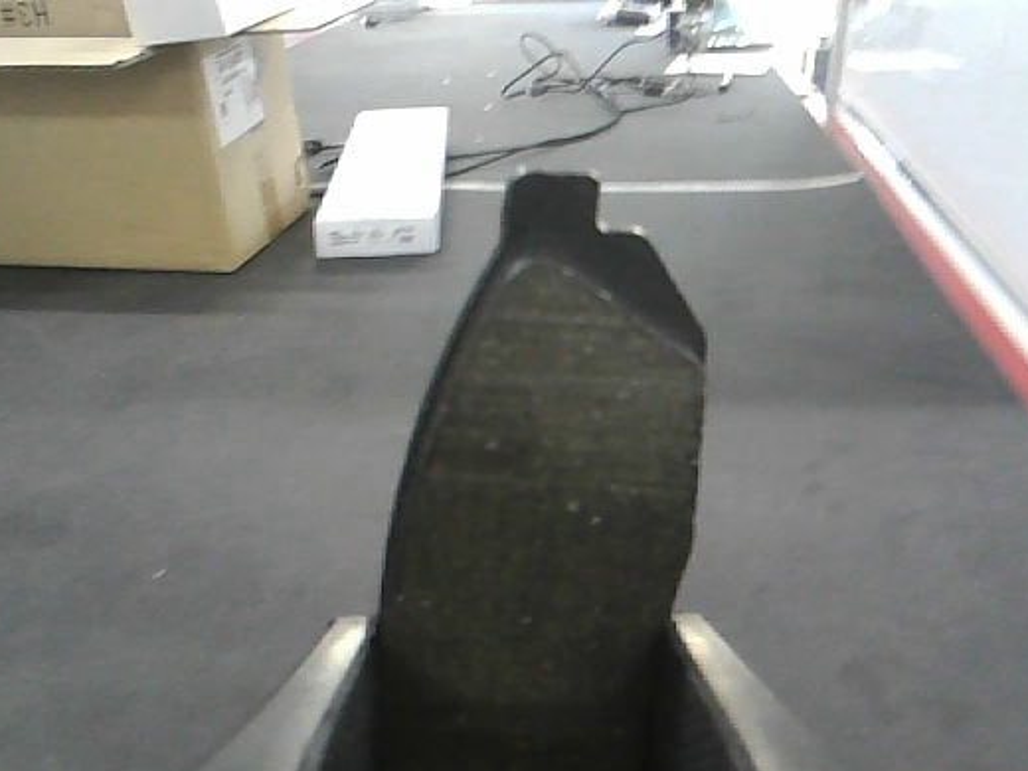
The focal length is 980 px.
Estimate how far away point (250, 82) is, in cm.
109.1
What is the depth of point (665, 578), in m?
0.117
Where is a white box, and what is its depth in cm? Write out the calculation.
Location: (382, 202)
Opposite edges: (331, 182), (441, 182)
Size in the image = 441 - 331 = 110 px
Actual size ≈ 13.8 cm
Depth = focal length × actual size / size in the image = 980 × 13.8 / 110 = 122.9 cm
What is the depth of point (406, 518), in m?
0.114
